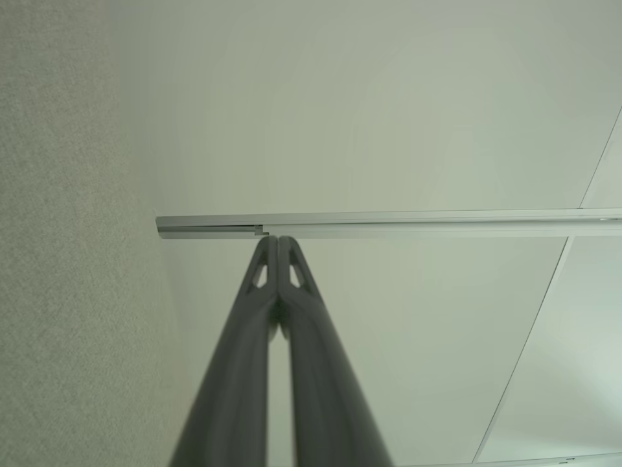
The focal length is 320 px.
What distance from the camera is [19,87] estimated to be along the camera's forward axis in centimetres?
17.4

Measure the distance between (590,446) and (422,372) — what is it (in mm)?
713

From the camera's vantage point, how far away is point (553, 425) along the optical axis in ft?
3.361

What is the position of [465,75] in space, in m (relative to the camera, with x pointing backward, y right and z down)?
(-0.621, 0.299, -0.306)

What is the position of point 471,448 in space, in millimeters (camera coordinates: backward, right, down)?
(-1074, 524, 703)

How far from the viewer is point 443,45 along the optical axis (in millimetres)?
594

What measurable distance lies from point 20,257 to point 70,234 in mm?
47

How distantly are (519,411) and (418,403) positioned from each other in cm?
31.3

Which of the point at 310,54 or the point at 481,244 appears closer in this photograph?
the point at 310,54

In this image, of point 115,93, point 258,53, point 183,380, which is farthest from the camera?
point 258,53

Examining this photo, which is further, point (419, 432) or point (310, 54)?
point (419, 432)

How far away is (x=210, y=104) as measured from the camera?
1.981ft

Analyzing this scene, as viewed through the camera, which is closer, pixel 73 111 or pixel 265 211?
pixel 73 111

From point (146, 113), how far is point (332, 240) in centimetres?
47.4

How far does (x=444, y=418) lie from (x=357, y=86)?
3.236 ft

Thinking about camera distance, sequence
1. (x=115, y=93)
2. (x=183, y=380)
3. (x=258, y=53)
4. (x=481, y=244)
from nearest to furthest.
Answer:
(x=115, y=93) → (x=183, y=380) → (x=258, y=53) → (x=481, y=244)

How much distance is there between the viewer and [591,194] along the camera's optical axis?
725 mm

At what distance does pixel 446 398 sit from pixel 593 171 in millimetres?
701

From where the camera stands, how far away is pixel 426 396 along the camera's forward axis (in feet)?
3.137

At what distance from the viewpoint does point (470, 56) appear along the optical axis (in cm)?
60.7

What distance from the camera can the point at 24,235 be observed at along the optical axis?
0.585 ft

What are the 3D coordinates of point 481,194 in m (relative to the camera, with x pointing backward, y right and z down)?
(-0.716, 0.372, -0.085)

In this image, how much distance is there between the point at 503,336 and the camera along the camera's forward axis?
0.867m
